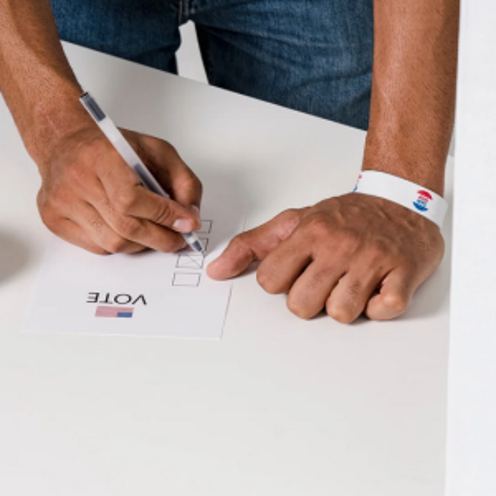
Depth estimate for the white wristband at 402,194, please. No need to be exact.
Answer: 99 centimetres
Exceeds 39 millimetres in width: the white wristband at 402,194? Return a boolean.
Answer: False
